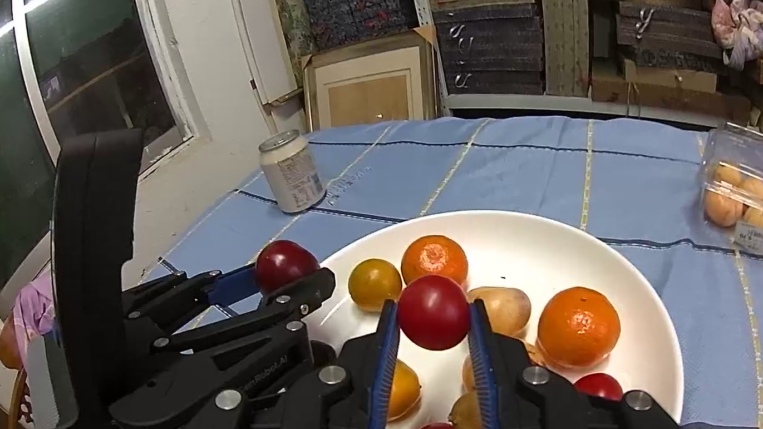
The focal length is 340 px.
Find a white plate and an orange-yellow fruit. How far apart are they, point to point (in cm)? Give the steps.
White plate: at (537, 255), depth ≈ 24.6 cm
Orange-yellow fruit: at (374, 282), depth ≈ 22.7 cm
Difference across the image ≈ 11.9 cm
Depth difference = 24.6 - 22.7 = 1.9 cm
Straight-line distance = √(difference across the image² + depth difference²) = √(11.9² + 1.9²) = 12.1 cm
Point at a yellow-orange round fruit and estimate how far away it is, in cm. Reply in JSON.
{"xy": [577, 333], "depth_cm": 15.9}
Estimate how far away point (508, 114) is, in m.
1.241
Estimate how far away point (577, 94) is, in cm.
108.7
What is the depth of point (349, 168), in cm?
46.6
